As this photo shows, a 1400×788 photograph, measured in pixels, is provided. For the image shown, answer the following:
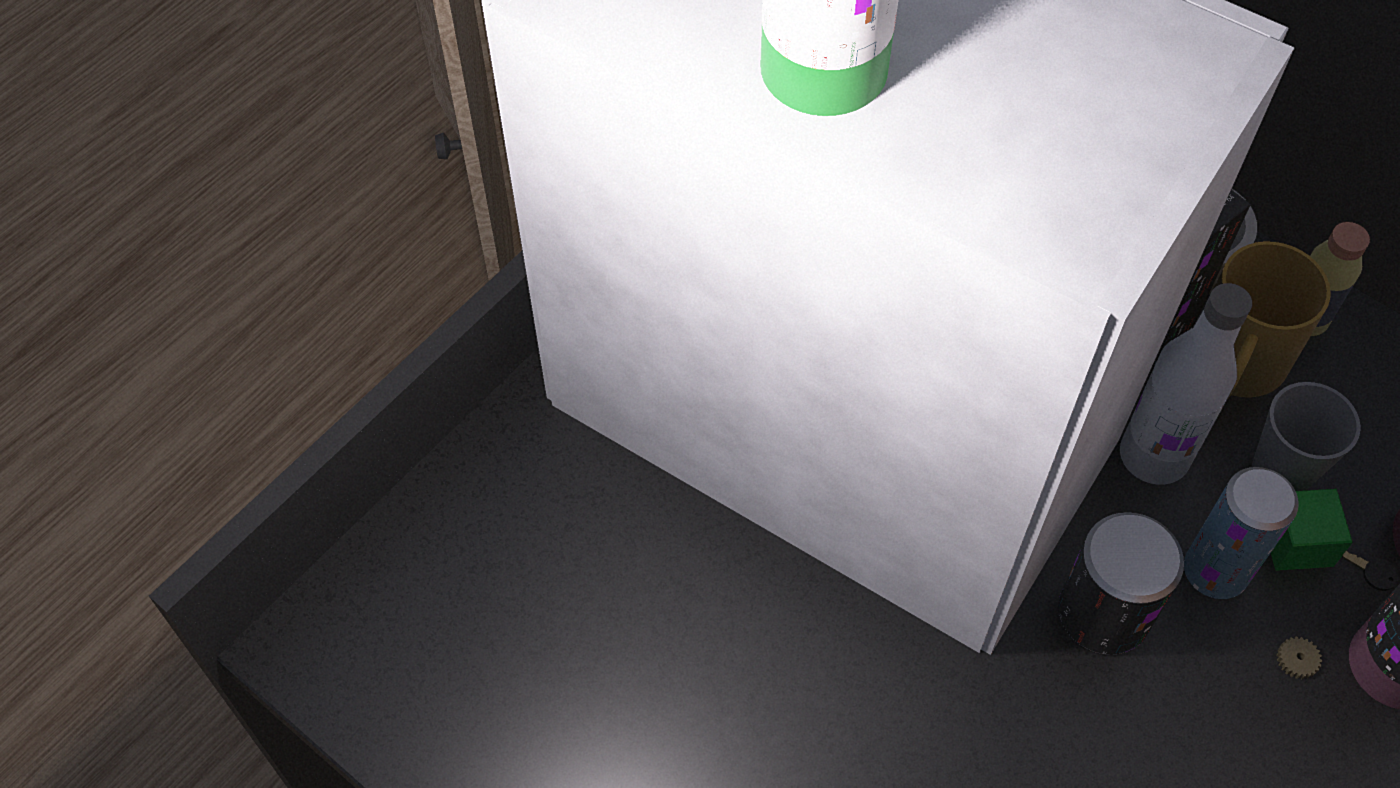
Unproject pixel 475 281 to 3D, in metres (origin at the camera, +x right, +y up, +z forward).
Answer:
(-0.314, 0.157, 2.284)

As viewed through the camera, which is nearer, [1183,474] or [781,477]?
[781,477]

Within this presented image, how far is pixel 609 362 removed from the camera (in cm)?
127.9

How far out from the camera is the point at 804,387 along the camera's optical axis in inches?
44.46

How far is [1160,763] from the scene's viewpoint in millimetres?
1246

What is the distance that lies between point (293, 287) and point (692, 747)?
124.2 cm

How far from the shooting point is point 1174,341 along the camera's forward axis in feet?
4.13

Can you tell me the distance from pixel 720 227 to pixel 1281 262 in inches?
23.13

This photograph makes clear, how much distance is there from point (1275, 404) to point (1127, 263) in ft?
1.57

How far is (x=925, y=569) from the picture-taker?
123.5cm

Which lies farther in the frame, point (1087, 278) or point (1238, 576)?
point (1238, 576)

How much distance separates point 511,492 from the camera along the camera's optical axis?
53.79 inches

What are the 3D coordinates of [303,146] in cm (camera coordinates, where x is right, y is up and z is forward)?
(-58.4, 36.5, 240.8)

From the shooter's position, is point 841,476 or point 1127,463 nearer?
point 841,476

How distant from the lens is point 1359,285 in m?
1.98

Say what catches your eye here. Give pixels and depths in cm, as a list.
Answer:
- bottle [1186,391]: 124.8 cm
- cube [1314,533]: 129.2 cm

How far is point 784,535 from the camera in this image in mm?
1336

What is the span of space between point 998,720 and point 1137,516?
0.19 meters
